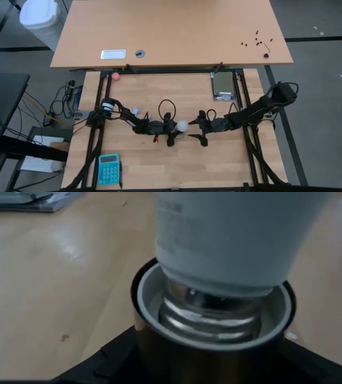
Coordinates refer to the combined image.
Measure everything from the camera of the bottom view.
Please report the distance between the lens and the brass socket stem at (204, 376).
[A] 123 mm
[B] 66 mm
[B]
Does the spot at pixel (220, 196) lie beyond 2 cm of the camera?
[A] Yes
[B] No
[A]
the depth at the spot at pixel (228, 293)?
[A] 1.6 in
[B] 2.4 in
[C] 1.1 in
[B]
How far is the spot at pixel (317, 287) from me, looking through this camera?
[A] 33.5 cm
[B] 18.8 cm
[B]
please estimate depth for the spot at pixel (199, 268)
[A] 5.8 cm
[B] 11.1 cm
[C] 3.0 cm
[A]
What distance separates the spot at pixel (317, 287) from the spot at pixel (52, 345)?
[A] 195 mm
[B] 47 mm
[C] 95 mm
[A]
